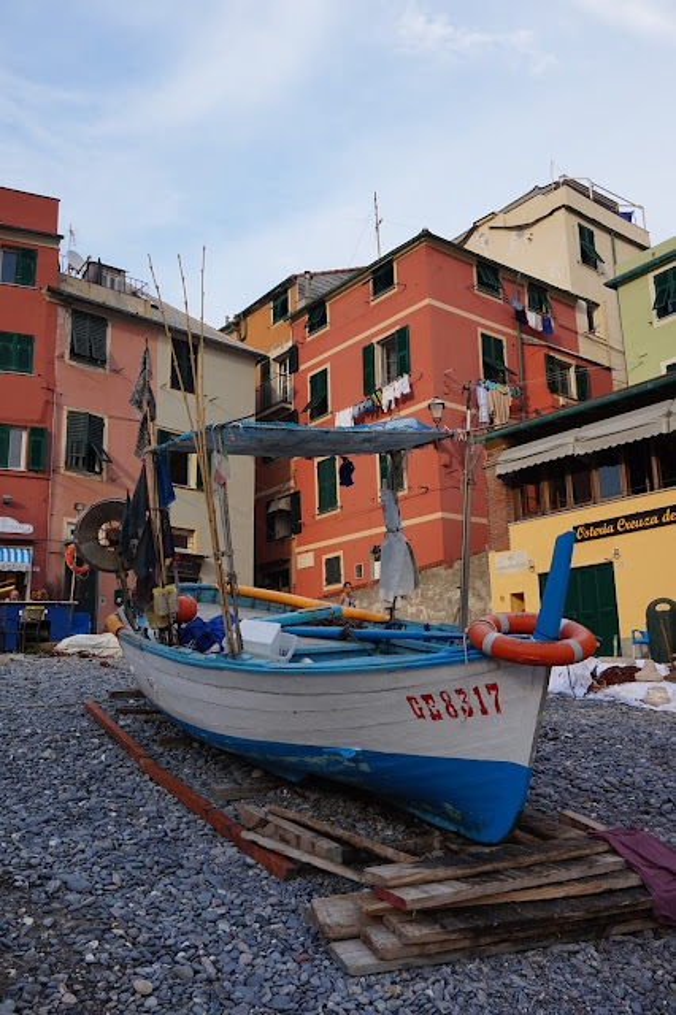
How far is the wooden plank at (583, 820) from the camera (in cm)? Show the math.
Edge pixels: (560, 812), (606, 829)
Physical size ≈ 36.2 cm
Size in the image = √((606 - 560)² + (829 - 812)²) = 49 px
Focal length ≈ 760 px
Depth = focal length · physical size / size in the image = 760 · 36.2 / 49 = 561.5 cm
